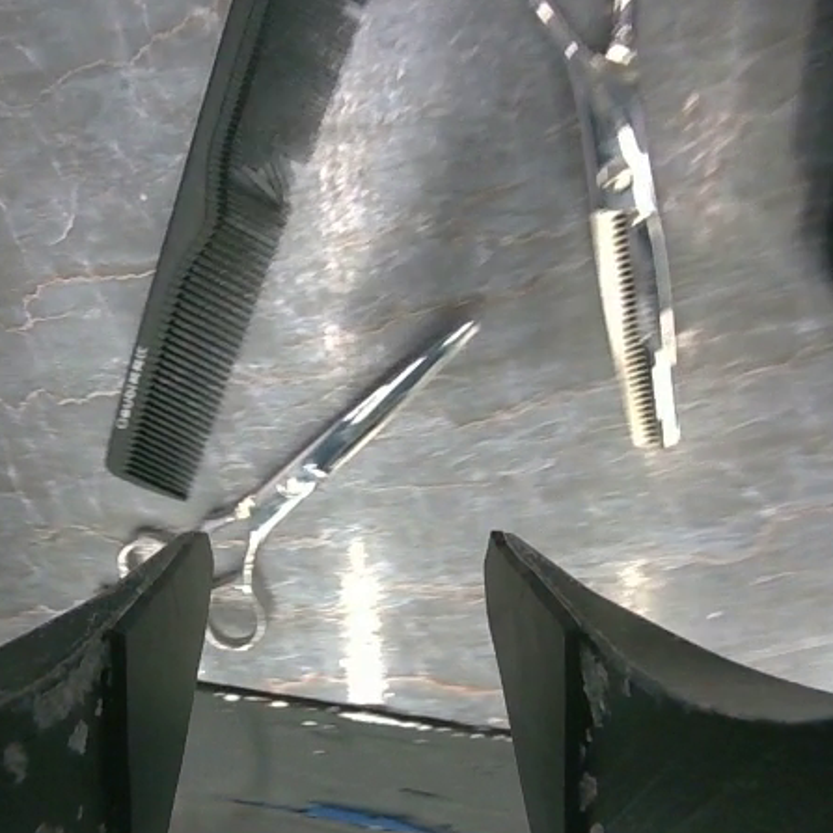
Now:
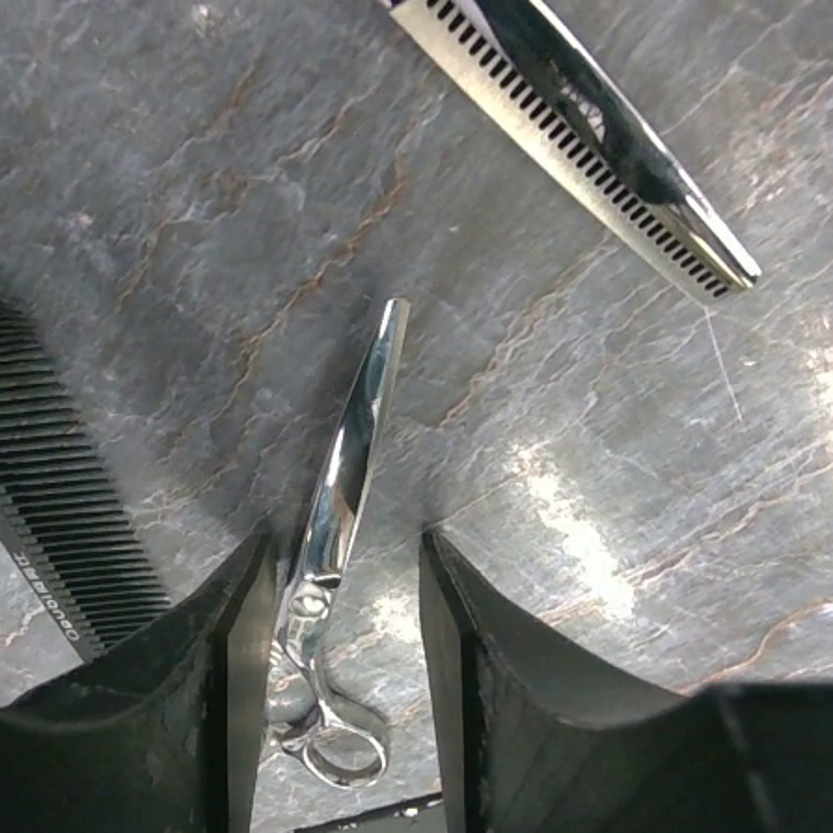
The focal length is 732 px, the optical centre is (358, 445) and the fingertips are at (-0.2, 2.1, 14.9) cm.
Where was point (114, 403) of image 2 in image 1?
[287, 297]
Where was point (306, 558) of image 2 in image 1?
[314, 452]
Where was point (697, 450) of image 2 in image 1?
[583, 527]
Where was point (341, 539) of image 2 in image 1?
[346, 454]
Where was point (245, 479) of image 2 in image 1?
[323, 390]
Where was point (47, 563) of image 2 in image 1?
[153, 365]
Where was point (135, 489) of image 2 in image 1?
[252, 353]
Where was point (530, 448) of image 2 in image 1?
[498, 471]
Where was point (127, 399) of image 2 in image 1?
[296, 300]
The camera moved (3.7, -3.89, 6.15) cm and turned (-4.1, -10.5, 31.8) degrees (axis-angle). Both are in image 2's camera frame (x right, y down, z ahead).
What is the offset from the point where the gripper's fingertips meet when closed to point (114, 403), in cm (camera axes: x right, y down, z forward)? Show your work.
Match in image 1: (287, 297)
Lens distortion: small
Corrected for the turn = (287, 297) rotated by (4.1, 10.5, -31.8) degrees = (333, 270)
Parallax in x = 333 − 114 = 219 px
Pixels from centre = 333 − 358 = -25 px
Depth = (focal length × move right − pixels from centre × move ahead) ÷ parallax = (732 × 3.7 − (-25) × 6.15) ÷ 219 = (2708.4 − (-153.75)) ÷ 219 = 2862.15 ÷ 219 = 13.1 cm
Right of the camera = (x − centre x) × depth ÷ focal length = (114 − 358) × 13.1 ÷ 732 = -4.4 cm
Down from the camera = (y − centre y) × depth ÷ focal length = (403 − 445) × 13.1 ÷ 732 = -0.8 cm
Offset = (right, down, depth) − fingertips = (-4.4, -0.8, 13.1) − (-0.2, 2.1, 14.9) = (-4.2, -2.9, -1.8) cm
Is that point where the fingertips would close? no
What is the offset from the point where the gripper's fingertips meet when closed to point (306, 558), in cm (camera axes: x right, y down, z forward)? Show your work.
Match in image 1: (314, 452)
Lens distortion: small
Corrected for the turn = (314, 452) rotated by (4.1, 10.5, -31.8) degrees = (438, 388)
Parallax in y = 388 − 558 = -170 px
Pixels from centre = 388 − 445 = -57 px
Depth = (focal length × move down − pixels from centre × move ahead) ÷ parallax = (732 × (-3.89) − (-57) × 6.15) ÷ (-170) = (-2847.48 − (-350.55)) ÷ (-170) = -2496.93 ÷ (-170) = 14.7 cm
Right of the camera = (x − centre x) × depth ÷ focal length = (306 − 358) × 14.7 ÷ 732 = -1.0 cm
Down from the camera = (y − centre y) × depth ÷ focal length = (558 − 445) × 14.7 ÷ 732 = 2.3 cm
Offset = (right, down, depth) − fingertips = (-1.0, 2.3, 14.7) − (-0.2, 2.1, 14.9) = (-0.8, 0.2, -0.2) cm
Is that point where the fingertips would close? yes
